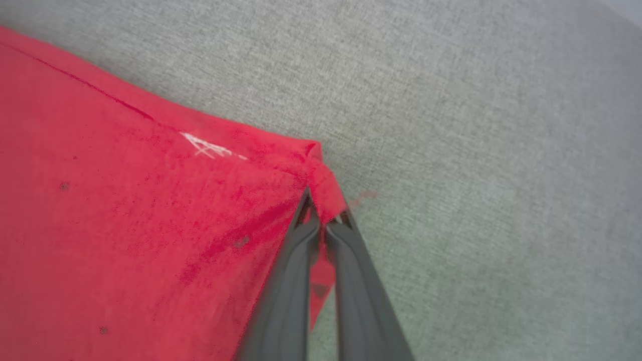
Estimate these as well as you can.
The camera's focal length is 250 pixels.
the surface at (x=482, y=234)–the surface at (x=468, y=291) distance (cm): 3
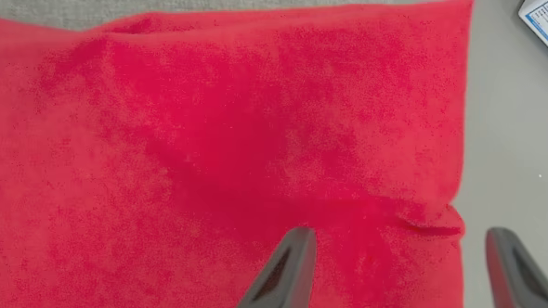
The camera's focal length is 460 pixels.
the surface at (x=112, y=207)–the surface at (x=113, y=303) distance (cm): 3
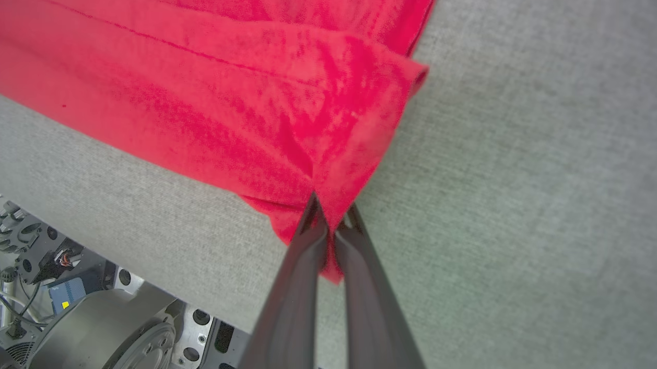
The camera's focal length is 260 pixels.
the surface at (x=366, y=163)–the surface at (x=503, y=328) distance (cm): 9
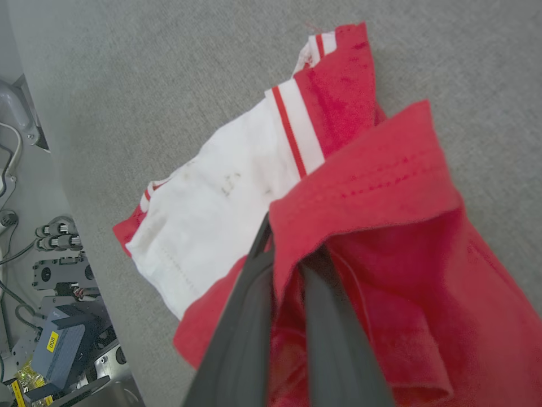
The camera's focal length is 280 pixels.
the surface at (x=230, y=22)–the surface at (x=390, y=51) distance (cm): 11
